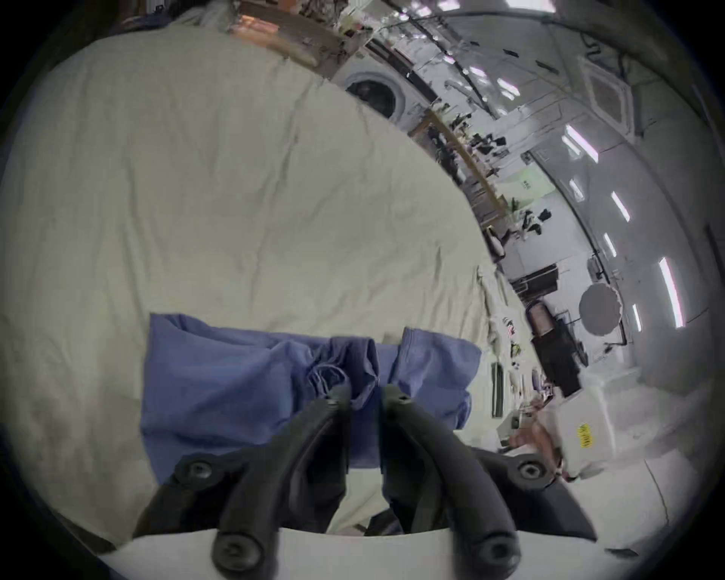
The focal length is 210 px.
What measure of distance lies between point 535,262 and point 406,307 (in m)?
5.134

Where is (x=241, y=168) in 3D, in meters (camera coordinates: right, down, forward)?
(-0.147, -0.148, 0.206)

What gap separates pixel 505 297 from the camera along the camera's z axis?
60.37 inches

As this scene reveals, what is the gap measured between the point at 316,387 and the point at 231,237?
165mm

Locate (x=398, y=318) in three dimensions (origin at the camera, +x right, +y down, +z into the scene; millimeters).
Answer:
(53, 42, 317)

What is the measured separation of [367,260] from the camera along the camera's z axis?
1.016ft

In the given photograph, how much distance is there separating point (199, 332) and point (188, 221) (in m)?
0.104

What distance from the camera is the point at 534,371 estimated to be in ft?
5.357

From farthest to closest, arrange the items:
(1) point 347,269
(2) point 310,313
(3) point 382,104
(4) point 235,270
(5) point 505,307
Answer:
1. (3) point 382,104
2. (5) point 505,307
3. (1) point 347,269
4. (2) point 310,313
5. (4) point 235,270

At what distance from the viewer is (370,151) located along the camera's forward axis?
44.5 centimetres

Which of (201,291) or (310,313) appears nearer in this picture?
(201,291)

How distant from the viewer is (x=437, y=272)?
0.451m

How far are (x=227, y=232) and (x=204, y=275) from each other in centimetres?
5.1

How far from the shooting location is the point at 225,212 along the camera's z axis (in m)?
0.182

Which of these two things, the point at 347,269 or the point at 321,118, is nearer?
the point at 347,269

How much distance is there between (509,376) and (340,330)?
699 mm

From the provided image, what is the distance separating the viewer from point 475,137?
12.751ft

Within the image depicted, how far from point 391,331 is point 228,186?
0.908 feet

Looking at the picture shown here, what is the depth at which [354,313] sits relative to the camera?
10.34 inches

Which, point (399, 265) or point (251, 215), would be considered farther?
point (399, 265)

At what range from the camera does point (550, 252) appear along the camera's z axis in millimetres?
3538

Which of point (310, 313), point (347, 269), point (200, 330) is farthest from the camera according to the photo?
point (347, 269)

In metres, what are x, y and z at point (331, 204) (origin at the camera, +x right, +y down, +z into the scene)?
(-0.046, -0.125, 0.294)
